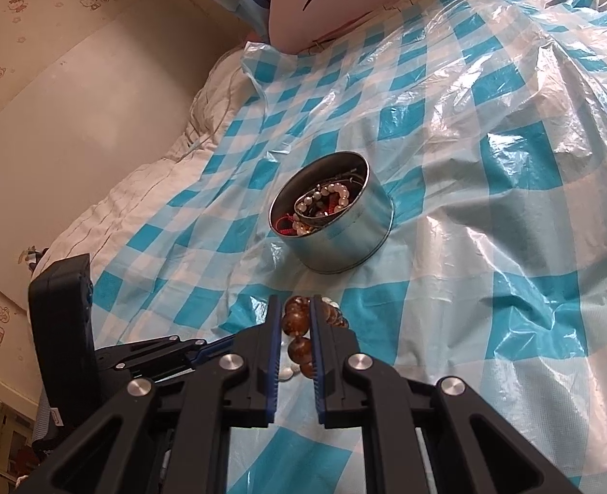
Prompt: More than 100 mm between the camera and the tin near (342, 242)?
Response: yep

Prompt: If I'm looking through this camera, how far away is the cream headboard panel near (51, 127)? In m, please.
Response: approx. 0.594 m

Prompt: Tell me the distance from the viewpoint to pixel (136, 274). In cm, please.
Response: approx. 38.8 cm

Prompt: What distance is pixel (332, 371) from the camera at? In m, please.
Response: approx. 0.076 m

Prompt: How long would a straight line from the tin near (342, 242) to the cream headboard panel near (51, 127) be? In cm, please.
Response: approx. 93.1 cm

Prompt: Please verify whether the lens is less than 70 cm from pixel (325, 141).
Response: yep

